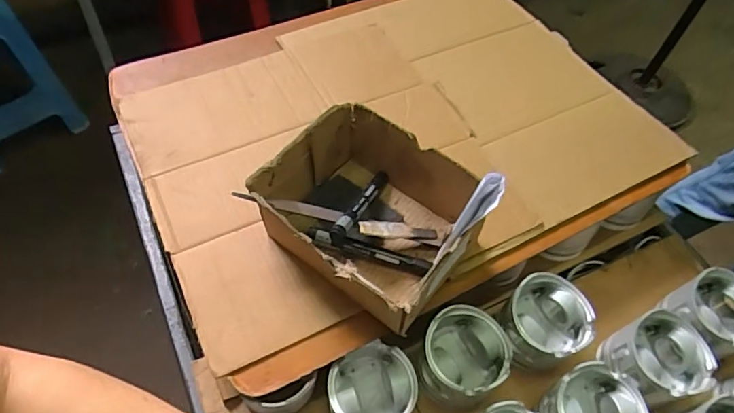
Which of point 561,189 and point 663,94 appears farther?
point 663,94

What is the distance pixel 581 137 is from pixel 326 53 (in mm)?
391

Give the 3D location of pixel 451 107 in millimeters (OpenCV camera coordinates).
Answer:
(119, -139, 718)

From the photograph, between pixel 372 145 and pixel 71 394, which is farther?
pixel 372 145

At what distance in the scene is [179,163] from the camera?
25.38 inches

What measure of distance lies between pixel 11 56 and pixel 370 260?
1.334m

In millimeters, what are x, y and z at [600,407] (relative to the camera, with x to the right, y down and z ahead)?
(254, 218, 554)

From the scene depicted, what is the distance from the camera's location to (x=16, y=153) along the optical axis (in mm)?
1709

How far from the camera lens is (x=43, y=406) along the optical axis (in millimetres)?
299

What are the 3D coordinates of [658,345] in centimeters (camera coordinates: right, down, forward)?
(34.7, 16.6, 60.8)

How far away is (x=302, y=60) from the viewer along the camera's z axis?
766 millimetres

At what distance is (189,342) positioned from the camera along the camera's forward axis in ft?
2.092

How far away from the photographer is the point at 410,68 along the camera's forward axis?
0.773 m

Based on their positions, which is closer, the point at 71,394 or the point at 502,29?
the point at 71,394

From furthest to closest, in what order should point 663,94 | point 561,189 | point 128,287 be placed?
point 663,94 → point 128,287 → point 561,189

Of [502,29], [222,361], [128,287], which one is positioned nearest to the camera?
[222,361]

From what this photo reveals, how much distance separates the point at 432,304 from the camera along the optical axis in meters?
0.558

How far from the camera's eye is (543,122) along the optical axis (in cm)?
72.6

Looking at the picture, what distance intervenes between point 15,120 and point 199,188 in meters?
1.208

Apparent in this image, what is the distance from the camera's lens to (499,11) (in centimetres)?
88.5

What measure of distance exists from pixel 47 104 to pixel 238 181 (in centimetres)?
118.4

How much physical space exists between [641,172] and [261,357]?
1.741 ft

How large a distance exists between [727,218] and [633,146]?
55.9 cm
